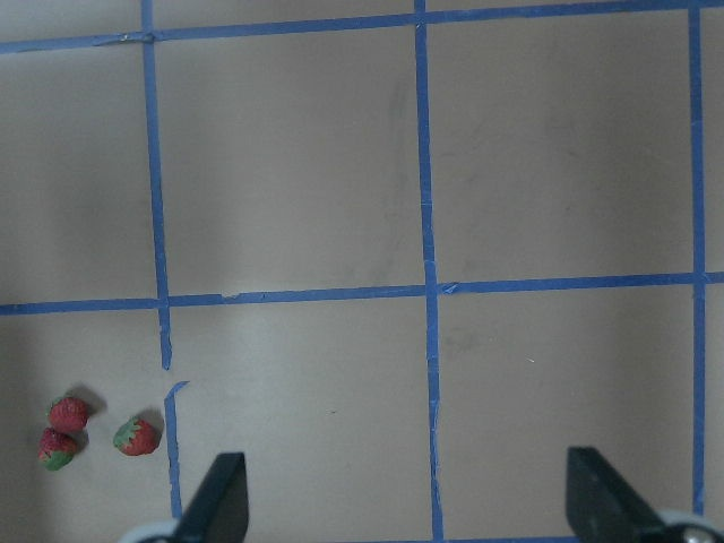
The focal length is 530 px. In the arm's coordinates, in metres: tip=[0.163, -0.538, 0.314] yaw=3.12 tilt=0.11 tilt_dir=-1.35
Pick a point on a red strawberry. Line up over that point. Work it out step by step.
Red strawberry: pixel (57, 451)
Spot straight below the gripper: (390, 337)
Gap right in the picture ~ -0.298 m
Gap up in the picture ~ -0.094 m
Picture right, in the arm's axes = (cos(yaw), sin(yaw)) = (cos(3.12), sin(3.12)) = (-1.000, 0.022)
Picture up, in the arm's axes = (-sin(yaw), cos(yaw)) = (-0.022, -1.000)
Move = gap right * picture right + gap up * picture up = -0.298 * (-1.000, 0.022) + (-0.094) * (-0.022, -1.000) = (0.300, 0.087) m
New position = tip + move = (0.163, -0.538) + (0.300, 0.087) = (0.463, -0.451) m
Length of the move = sqrt(0.300**2 + 0.087**2) = 0.312 m
Lined up before moving (within 0.02 m)? 0.312 >= 0.02, so no
